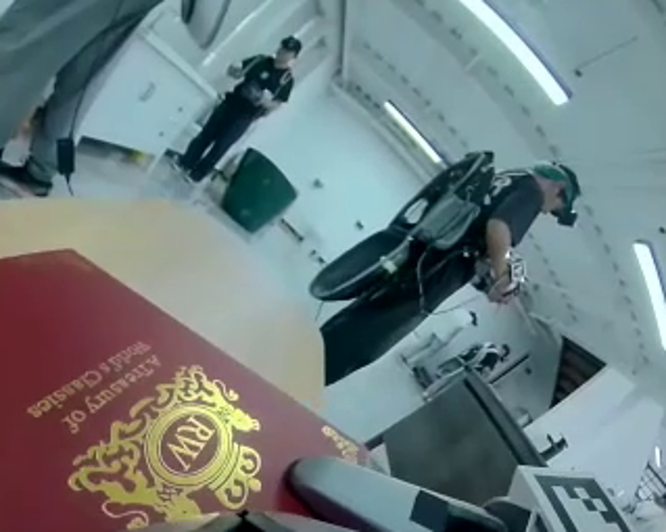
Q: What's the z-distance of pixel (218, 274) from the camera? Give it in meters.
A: 0.53 meters
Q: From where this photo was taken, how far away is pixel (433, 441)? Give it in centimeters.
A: 140 centimeters
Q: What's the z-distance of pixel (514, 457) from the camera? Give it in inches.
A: 41 inches
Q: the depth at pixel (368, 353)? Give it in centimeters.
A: 134 centimeters
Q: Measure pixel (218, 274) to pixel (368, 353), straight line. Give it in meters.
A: 0.96 meters
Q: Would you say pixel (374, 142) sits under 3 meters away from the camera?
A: No
